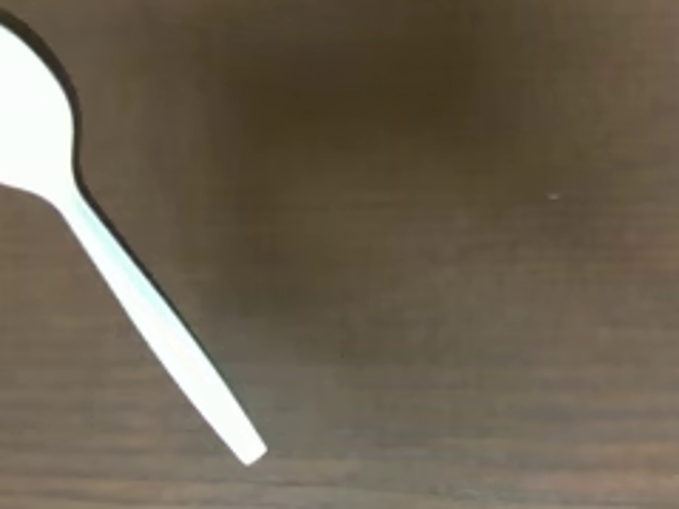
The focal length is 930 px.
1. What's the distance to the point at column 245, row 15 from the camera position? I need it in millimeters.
301 millimeters
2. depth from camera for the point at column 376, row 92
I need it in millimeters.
295 millimeters
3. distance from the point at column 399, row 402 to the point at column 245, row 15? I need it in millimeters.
133 millimeters
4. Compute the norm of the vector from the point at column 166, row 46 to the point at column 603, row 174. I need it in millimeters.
145 millimeters
